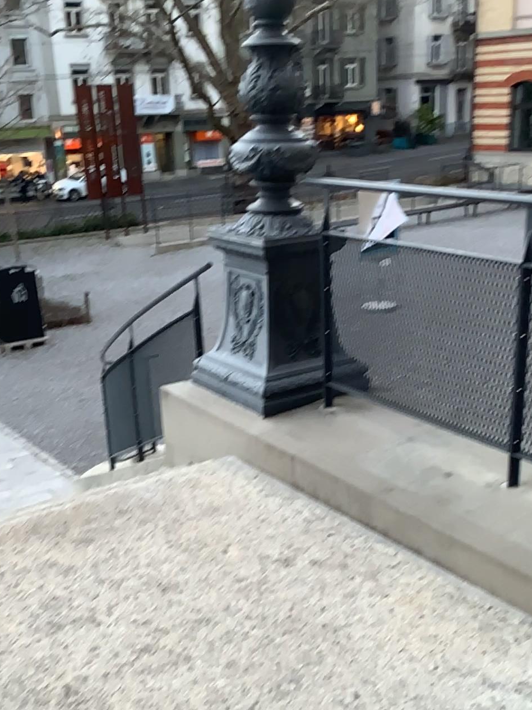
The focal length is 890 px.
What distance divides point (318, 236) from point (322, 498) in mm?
1230

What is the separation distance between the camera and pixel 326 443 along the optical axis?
11.8ft

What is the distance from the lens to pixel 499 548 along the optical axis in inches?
108

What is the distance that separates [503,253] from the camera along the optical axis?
9.93 feet

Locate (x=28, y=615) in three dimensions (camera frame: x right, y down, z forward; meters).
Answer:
(-0.74, 0.81, 2.77)

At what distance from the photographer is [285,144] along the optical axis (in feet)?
13.0

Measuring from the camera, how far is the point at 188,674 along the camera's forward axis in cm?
243

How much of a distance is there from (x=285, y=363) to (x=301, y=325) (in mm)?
191

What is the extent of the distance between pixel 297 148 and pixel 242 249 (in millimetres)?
508

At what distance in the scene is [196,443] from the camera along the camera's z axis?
4272 millimetres

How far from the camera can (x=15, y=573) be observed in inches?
120

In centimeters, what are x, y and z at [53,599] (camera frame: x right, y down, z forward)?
(-69, 79, 286)

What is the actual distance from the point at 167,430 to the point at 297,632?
204cm

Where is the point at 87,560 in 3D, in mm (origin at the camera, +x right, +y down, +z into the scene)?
(-625, 719, 3100)

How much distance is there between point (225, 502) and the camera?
349cm

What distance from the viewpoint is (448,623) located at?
2.59 metres
